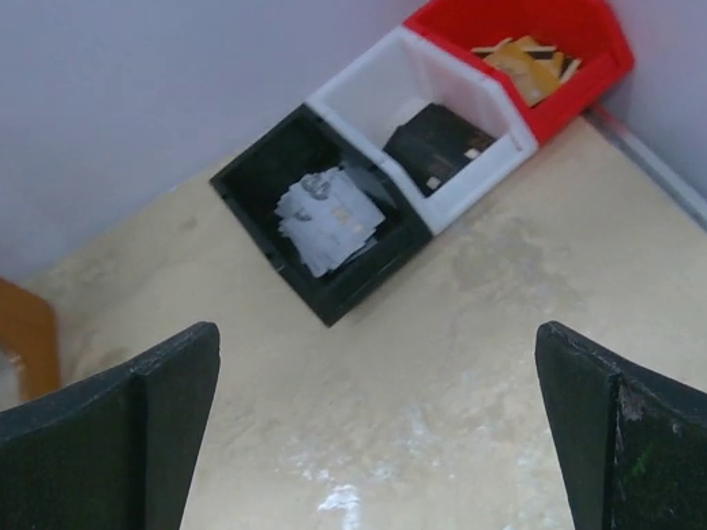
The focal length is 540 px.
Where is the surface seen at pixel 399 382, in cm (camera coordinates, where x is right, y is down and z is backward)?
(3.8, 9.5, -43.1)

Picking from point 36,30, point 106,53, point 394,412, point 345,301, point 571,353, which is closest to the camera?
point 571,353

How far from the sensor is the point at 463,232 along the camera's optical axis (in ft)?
1.56

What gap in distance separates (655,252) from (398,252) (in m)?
0.20

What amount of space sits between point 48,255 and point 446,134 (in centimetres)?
49.3

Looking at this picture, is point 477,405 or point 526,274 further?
point 526,274

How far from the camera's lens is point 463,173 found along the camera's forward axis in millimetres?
453

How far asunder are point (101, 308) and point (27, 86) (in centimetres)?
23.0

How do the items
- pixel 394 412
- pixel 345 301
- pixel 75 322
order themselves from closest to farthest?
pixel 394 412, pixel 345 301, pixel 75 322

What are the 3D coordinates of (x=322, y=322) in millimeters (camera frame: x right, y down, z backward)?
(-28, 52, -484)

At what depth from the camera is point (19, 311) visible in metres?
0.56

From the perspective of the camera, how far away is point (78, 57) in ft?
1.68

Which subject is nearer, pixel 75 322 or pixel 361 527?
pixel 361 527

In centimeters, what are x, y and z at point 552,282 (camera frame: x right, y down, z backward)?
(16.1, 1.4, -42.5)

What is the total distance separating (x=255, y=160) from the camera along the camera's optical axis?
0.52 m

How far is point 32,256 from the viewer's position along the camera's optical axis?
653 mm

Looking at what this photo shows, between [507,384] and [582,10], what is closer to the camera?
[507,384]

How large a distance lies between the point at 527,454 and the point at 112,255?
0.50 m

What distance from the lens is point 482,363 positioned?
1.358ft

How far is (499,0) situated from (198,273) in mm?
423

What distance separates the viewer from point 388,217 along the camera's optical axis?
0.49m

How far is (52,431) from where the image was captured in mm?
80

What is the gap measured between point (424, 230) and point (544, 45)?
253mm
